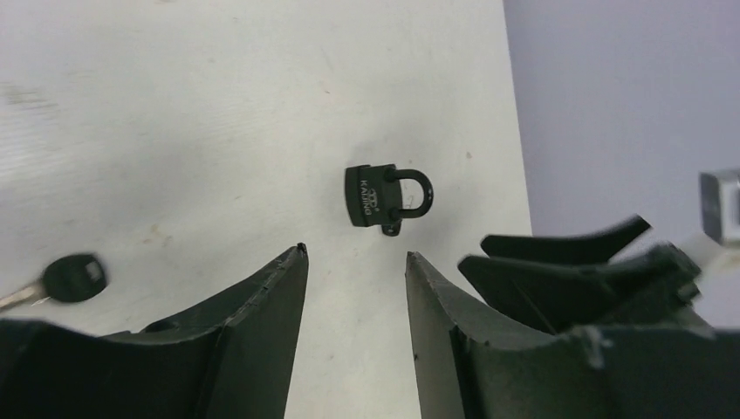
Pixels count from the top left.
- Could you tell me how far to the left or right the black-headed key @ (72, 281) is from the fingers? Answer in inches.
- It's 6.1 in to the left.
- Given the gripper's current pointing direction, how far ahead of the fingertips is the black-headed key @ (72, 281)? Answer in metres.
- Still 0.017 m.
